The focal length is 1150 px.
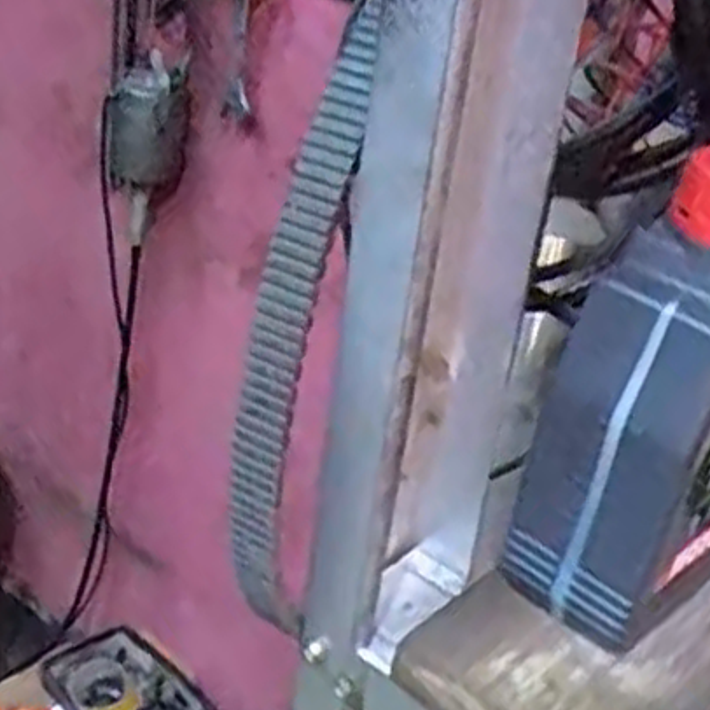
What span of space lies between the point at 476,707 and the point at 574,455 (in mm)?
102

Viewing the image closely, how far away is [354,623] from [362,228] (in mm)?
167

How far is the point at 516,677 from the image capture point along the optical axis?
1.454ft

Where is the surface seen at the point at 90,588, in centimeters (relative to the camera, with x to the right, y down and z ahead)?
(-38.4, 33.9, 166.8)

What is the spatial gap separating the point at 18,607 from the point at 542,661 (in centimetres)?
179.2

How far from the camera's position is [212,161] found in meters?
1.27

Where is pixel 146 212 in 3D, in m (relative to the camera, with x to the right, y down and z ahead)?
(-0.237, -0.161, 1.298)

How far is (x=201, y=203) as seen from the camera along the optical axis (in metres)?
1.30

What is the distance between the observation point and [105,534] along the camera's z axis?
1.65 m

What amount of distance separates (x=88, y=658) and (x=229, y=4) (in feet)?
3.14

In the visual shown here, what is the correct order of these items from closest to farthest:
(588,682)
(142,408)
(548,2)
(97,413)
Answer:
(548,2) < (588,682) < (142,408) < (97,413)

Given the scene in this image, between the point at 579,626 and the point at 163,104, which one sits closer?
the point at 579,626

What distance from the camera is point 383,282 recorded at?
0.40m

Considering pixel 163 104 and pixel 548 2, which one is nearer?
pixel 548 2

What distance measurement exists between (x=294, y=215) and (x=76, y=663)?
1.36m

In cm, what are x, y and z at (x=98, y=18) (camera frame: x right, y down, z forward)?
(-31.9, -41.9, 142.2)

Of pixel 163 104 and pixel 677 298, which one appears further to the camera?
pixel 163 104

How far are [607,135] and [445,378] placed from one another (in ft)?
0.78

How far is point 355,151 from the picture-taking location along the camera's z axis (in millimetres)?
395

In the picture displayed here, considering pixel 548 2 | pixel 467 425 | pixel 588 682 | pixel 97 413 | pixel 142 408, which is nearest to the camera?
pixel 548 2

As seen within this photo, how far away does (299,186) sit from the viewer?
1.311 feet

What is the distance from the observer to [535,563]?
468mm

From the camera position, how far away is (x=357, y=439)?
42.8 centimetres
